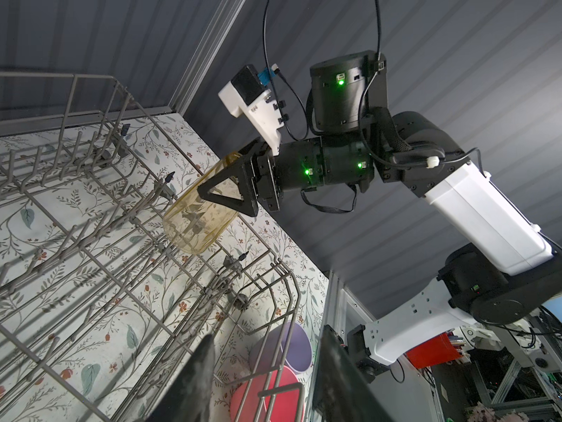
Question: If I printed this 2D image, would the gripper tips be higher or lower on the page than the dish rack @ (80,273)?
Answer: The gripper tips are lower in the 2D image.

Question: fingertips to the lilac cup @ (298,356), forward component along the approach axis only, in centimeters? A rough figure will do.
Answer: That'd be 20 centimeters.

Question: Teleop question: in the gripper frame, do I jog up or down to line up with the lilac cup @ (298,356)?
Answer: The gripper should go down.

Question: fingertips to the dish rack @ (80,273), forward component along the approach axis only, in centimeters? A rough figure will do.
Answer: That'd be 21 centimeters.

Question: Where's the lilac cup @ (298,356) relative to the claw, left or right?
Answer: Right!

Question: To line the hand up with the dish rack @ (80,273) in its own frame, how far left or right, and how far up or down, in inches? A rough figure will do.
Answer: Shift 11 inches left and 6 inches down.

